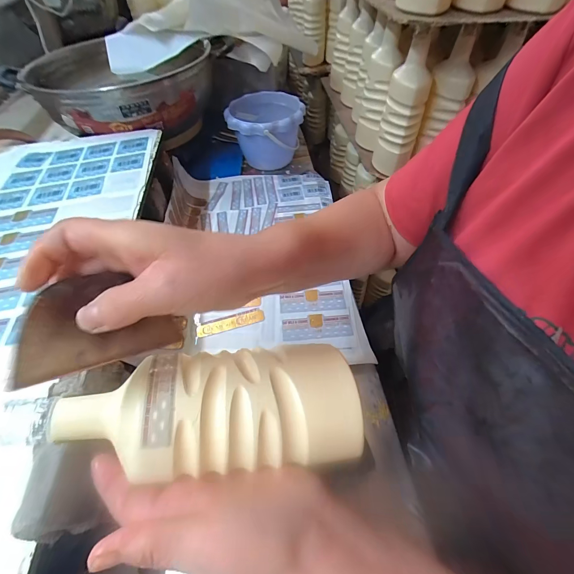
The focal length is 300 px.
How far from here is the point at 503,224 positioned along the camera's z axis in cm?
20.1

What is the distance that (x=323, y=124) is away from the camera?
50.22 inches

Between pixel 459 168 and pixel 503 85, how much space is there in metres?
0.057

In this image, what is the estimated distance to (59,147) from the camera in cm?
50.5

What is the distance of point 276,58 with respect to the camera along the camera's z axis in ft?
2.266

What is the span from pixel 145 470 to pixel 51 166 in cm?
48.4

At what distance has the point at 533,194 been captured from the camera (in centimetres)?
18.6

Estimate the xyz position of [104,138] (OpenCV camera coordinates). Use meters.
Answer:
(-0.307, -0.251, 0.502)

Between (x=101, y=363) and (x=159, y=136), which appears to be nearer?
(x=101, y=363)

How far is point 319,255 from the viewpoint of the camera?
0.258 metres

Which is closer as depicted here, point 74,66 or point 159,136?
point 159,136

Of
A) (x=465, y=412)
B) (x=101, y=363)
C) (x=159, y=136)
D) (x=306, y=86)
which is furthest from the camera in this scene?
(x=306, y=86)

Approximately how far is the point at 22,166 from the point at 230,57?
468 mm

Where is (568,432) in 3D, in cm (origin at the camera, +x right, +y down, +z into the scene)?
(15.7, 8.1, 17.0)

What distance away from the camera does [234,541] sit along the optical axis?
0.166m

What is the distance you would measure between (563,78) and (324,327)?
0.327m

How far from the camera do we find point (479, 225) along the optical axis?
214 millimetres

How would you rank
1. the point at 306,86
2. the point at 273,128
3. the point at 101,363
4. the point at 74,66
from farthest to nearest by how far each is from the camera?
the point at 306,86 > the point at 74,66 > the point at 273,128 > the point at 101,363

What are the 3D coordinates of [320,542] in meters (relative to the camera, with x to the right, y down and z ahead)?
(0.019, 0.146, 0.180)

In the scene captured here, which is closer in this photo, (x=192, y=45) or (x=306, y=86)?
(x=192, y=45)

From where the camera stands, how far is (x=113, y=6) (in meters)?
0.960

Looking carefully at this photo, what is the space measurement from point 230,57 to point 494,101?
63.8 centimetres

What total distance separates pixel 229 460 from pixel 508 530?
0.621ft
